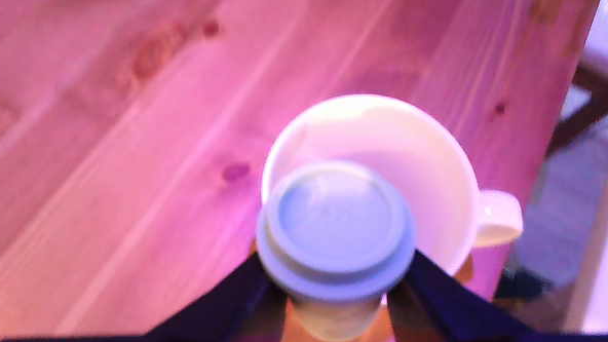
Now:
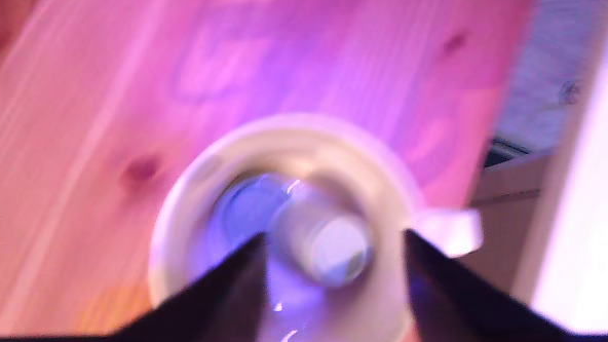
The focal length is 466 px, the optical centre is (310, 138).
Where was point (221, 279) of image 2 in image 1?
on the gripper
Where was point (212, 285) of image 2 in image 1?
on the gripper
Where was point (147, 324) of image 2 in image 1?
on the gripper
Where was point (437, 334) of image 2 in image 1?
on the gripper
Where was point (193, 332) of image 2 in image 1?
on the gripper
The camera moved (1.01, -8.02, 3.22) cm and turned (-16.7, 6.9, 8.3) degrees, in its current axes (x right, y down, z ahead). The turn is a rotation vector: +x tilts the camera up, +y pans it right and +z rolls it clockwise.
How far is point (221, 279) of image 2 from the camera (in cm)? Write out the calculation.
In image 1: it moves with the camera, so can't triangulate
Estimated depth ≈ 10.2 cm
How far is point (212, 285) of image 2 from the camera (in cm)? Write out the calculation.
In image 1: it moves with the camera, so can't triangulate
Estimated depth ≈ 10.0 cm
